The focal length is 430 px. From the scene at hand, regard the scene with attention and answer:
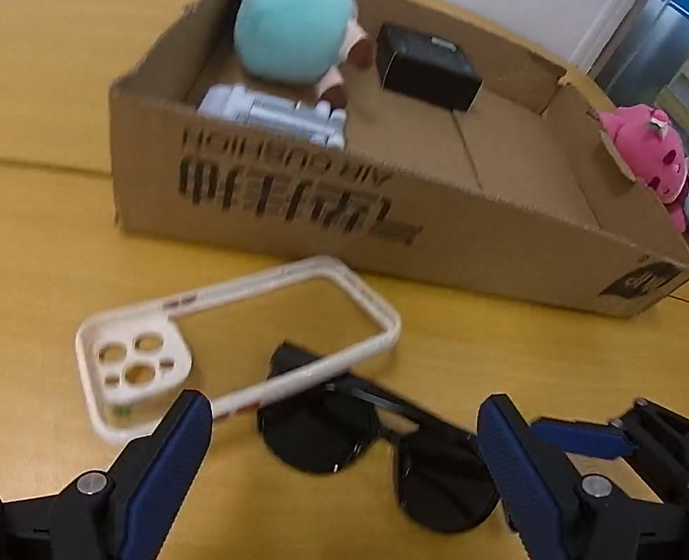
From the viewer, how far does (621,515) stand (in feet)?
0.194

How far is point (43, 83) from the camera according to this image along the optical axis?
26.5 cm

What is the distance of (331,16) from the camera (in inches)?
11.21

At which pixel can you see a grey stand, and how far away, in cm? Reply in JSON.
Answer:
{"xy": [272, 115], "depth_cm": 27.5}

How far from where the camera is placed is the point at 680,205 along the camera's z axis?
50.5cm

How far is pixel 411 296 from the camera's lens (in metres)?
0.263

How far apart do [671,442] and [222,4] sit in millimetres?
454

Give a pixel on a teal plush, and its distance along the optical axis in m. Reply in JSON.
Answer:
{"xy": [292, 21], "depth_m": 0.277}

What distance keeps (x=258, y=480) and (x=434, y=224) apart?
6.03 inches

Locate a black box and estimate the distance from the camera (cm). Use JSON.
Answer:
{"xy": [428, 66], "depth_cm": 38.0}

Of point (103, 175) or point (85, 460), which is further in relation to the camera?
point (103, 175)

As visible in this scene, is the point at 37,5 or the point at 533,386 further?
the point at 37,5

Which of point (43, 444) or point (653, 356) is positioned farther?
point (653, 356)

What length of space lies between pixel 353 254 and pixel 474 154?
8.22 inches

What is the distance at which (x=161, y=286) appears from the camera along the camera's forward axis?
21.1cm

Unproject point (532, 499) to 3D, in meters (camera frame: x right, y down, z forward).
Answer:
(0.039, 0.045, 0.075)

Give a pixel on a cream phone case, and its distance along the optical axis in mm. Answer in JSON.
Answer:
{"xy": [230, 334], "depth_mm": 209}

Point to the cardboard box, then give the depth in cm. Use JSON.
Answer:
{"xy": [341, 209], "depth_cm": 21.2}

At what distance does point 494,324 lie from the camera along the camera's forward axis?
274mm

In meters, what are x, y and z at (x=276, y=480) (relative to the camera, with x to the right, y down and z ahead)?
(-0.030, 0.089, 0.175)

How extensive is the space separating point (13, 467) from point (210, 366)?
4.32 inches

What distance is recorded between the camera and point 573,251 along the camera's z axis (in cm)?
24.2
